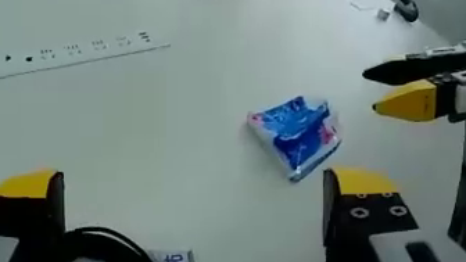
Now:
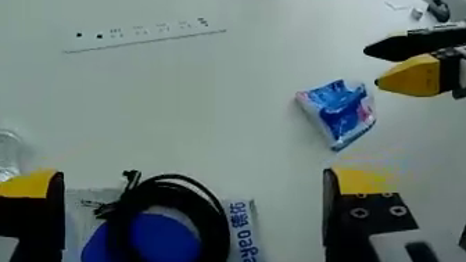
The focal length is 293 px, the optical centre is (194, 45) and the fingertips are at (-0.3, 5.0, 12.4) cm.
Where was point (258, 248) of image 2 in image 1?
out of view
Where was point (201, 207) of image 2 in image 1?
[131, 261]
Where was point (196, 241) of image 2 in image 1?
out of view
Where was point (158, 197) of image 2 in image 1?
[85, 249]
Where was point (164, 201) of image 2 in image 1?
[90, 254]
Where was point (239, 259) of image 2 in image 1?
out of view
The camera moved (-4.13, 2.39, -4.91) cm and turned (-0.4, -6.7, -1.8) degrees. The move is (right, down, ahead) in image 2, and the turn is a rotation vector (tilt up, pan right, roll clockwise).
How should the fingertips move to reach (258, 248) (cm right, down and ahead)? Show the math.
Match in image 1: out of view, so can't triangulate
Depth ≈ 21.2 cm
Right of the camera ≈ 5.8 cm
Down from the camera ≈ 18.3 cm
Offset = (right, down, depth) - fingertips = (5.8, 18.3, 21.2) - (-0.3, 5.0, 12.4) = (6.1, 13.3, 8.8) cm
Would closing now pinch that exact spot? no
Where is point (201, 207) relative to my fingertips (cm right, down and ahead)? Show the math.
Match in image 1: (131, 261)
Lens distortion: too large to triangulate
Depth ≈ 24.7 cm
Right of the camera ≈ 0.7 cm
Down from the camera ≈ 15.3 cm
Offset = (right, down, depth) - fingertips = (0.7, 15.3, 24.7) - (-0.3, 5.0, 12.4) = (1.0, 10.3, 12.3) cm
Would closing now pinch that exact spot? no
